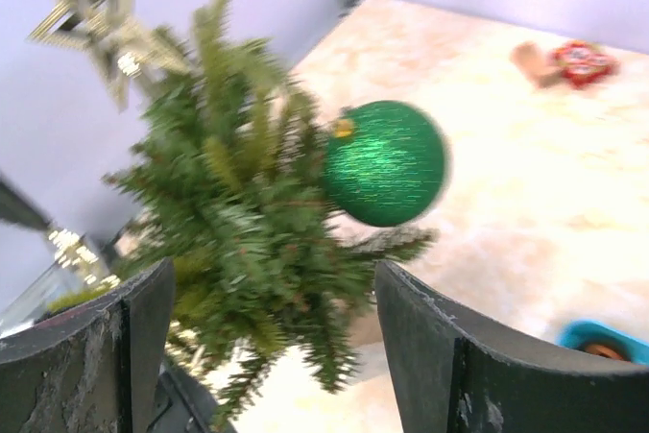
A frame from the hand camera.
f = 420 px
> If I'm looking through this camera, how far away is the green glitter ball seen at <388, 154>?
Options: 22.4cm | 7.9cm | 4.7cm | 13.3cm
22.4cm
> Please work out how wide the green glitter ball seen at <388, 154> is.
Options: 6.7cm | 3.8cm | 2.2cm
6.7cm
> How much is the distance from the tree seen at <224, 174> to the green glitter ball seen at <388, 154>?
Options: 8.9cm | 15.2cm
8.9cm
